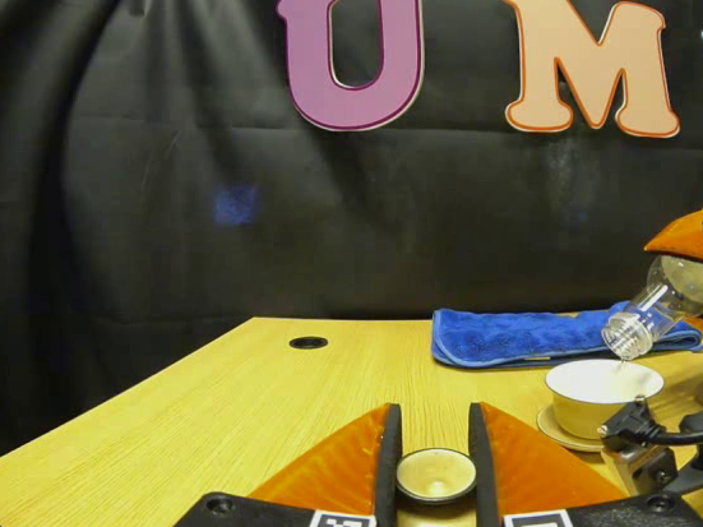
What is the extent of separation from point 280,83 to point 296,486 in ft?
2.23

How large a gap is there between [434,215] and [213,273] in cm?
39.0

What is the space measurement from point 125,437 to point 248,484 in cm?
11.7

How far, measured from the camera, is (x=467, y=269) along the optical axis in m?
0.64

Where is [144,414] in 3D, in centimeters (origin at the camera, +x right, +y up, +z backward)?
(-18.6, -14.8, -30.1)

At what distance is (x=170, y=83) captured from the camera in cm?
61.1

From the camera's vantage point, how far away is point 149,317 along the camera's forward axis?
0.64 meters

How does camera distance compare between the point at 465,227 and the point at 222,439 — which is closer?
the point at 222,439

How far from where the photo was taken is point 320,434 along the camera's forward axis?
0.953 feet

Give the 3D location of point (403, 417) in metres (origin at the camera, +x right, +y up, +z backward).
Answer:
(0.038, -0.148, -0.319)

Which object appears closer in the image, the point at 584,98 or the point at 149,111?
the point at 584,98

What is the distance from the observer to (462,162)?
58.5 centimetres

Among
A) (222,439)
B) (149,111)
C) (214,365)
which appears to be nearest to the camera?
(222,439)

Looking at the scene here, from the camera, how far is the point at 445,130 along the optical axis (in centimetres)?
57.5

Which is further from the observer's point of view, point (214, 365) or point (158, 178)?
point (158, 178)

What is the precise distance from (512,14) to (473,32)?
0.08 meters

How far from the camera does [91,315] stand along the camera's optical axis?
606 mm

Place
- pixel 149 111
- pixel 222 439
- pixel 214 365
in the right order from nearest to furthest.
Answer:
pixel 222 439 → pixel 214 365 → pixel 149 111

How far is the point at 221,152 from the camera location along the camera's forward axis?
25.92 inches

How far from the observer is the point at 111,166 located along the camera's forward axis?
594 millimetres

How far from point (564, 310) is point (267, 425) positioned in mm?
540

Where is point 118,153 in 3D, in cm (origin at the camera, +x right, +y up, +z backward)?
(-41.1, 19.6, -59.6)

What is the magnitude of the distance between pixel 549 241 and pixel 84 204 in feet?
2.56
